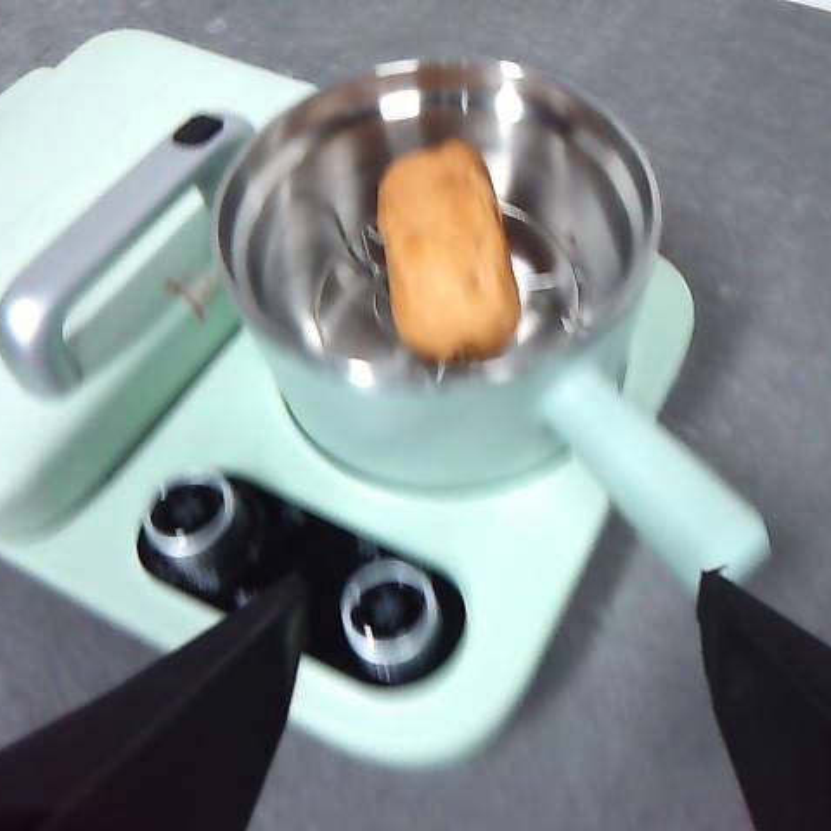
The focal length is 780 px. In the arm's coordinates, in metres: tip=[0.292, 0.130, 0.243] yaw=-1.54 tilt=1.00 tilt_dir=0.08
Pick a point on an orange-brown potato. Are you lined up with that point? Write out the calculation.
Orange-brown potato: at (445, 250)
Where the gripper would land, going straight down: (536, 826)
Gap right in the image ≈ -0.025 m
Gap up in the image ≈ 0.156 m
Image right, in the arm's axes = (cos(yaw), sin(yaw)) = (cos(-1.54), sin(-1.54)) = (0.031, -1.000)
Image up, in the arm's axes = (-sin(yaw), cos(yaw)) = (1.000, 0.031)
Move = gap right * image right + gap up * image up = -0.025 * (0.031, -1.000) + 0.156 * (1.000, 0.031) = (0.155, 0.030) m
Goal = tip + move = (0.292, 0.130) + (0.155, 0.030) = (0.447, 0.160) m
Distance to move = sqrt(0.155^2 + 0.030^2) = 0.158 m
Lined up (within 0.02 m)? 0.158 >= 0.02, so no
